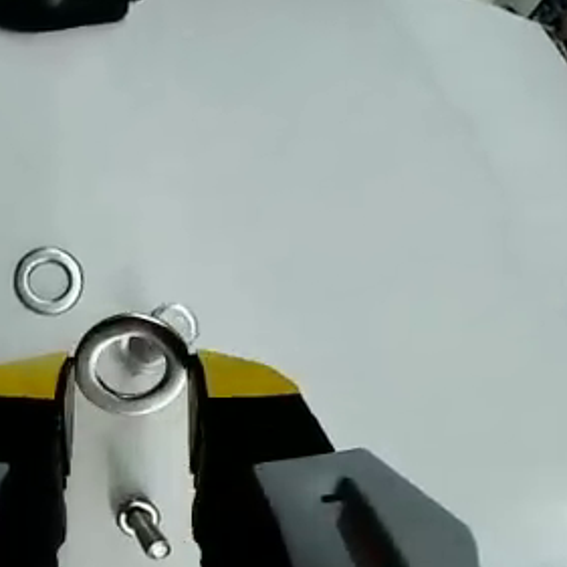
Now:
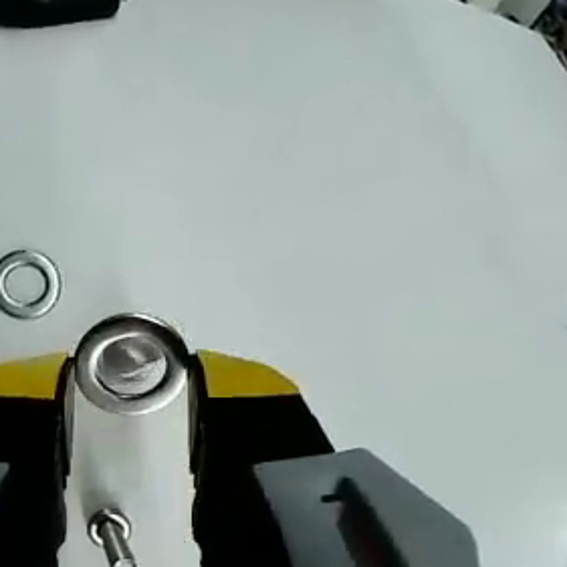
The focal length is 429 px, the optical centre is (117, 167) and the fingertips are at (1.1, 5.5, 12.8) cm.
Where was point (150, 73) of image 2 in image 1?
[160, 73]
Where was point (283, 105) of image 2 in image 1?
[290, 101]
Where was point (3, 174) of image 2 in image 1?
[21, 174]
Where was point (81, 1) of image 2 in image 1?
[90, 4]
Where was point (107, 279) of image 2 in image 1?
[127, 276]
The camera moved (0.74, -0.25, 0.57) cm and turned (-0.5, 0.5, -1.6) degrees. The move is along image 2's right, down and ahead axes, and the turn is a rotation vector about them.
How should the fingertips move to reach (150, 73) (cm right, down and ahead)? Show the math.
In image 1: (160, 73)
Lens distortion: small
With the camera's turn undone = (160, 73) rotated by (0.5, -0.5, 1.6) degrees = (159, 70)
Shift in x = 159 − 150 = 9 px, too small to triangulate
Estimated depth ≈ 29.6 cm
Right of the camera = (x − centre x) × depth / focal length = (150 − 117) × 29.6 / 429 = 2.3 cm
Down from the camera = (y − centre y) × depth / focal length = (73 − 167) × 29.6 / 429 = -6.5 cm
From the fingertips = (right, down, depth) − fingertips = (2.3, -6.5, 29.6) − (1.1, 5.5, 12.8) = (1.2, -12.0, 16.8) cm
Between the fingers? no
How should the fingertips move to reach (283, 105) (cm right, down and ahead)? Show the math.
In image 1: (290, 101)
Lens distortion: too large to triangulate
Estimated depth ≈ 29.6 cm
Right of the camera ≈ 12.2 cm
Down from the camera ≈ -4.5 cm
From the fingertips = (right, down, depth) − fingertips = (12.2, -4.5, 29.6) − (1.1, 5.5, 12.8) = (11.1, -10.0, 16.8) cm
Between the fingers? no
